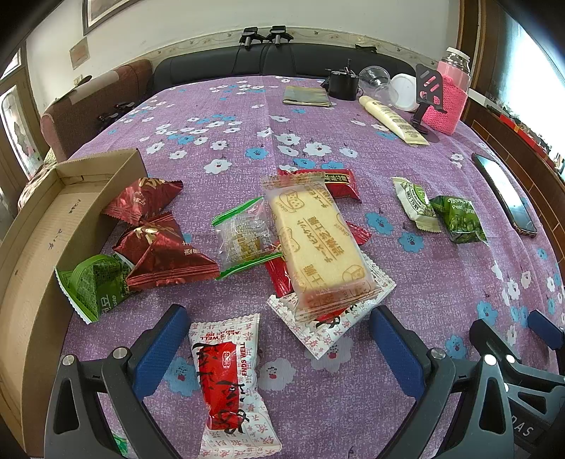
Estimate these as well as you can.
**What is the range offset of the spot at (x=223, y=64) behind the red-and-white snack packet at (x=228, y=385)?**
34.8 inches

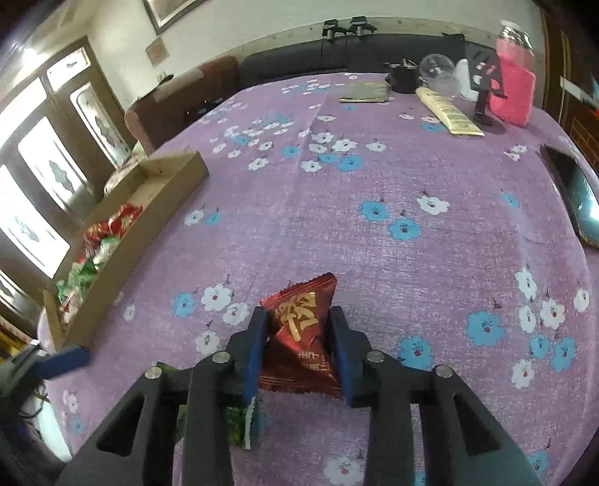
**What is the range offset of the box at (x=150, y=224) behind the spot at (x=362, y=263)?**
2.7 inches

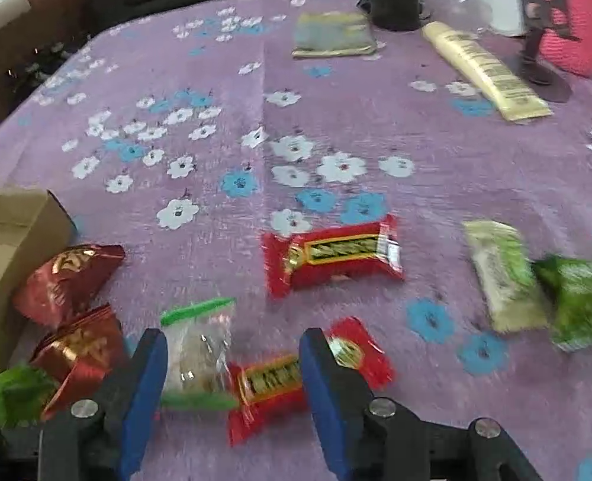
**What is the range offset of the spot at (x=514, y=179) behind the spot at (x=484, y=254)?**
1.4 inches

